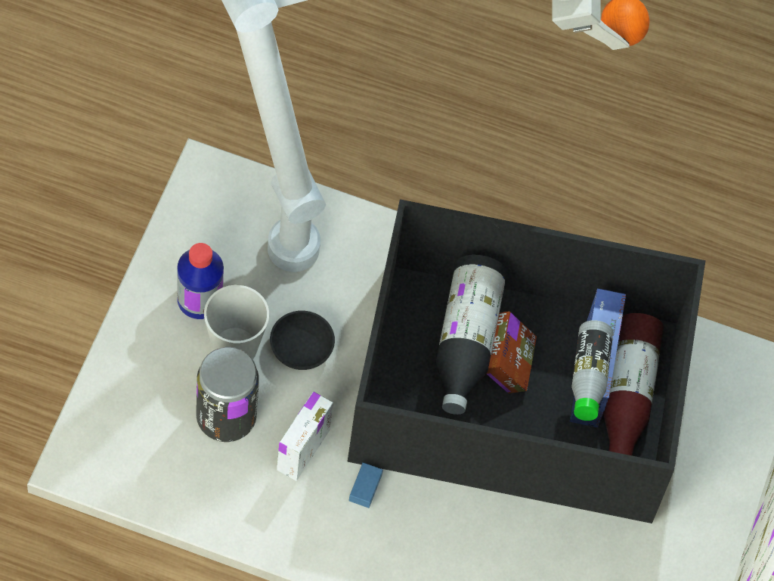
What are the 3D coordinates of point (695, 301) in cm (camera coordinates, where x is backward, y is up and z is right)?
(-337.6, -1.4, 39.1)

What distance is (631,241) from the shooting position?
4420 millimetres

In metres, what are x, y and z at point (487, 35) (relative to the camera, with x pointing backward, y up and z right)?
(-4.589, 0.439, 0.174)

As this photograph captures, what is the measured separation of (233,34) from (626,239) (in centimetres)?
76.1

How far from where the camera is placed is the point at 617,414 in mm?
3422

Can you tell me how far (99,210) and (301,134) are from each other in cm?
36.7

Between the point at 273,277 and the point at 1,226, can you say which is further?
the point at 1,226

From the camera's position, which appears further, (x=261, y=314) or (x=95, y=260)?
(x=95, y=260)

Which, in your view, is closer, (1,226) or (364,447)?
(364,447)

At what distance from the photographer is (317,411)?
335.8cm

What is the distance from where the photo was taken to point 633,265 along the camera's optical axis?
3435 mm

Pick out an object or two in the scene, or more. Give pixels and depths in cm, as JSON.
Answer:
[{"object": "jar", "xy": [227, 394], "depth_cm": 331.0}, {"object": "box", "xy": [512, 354], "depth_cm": 344.9}]

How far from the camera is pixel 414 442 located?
333.6 centimetres

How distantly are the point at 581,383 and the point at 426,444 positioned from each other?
0.686 ft

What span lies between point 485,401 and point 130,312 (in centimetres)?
48.2

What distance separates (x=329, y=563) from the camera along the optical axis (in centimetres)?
335.7

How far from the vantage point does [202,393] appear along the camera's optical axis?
3330mm

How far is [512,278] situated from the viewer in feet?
11.568
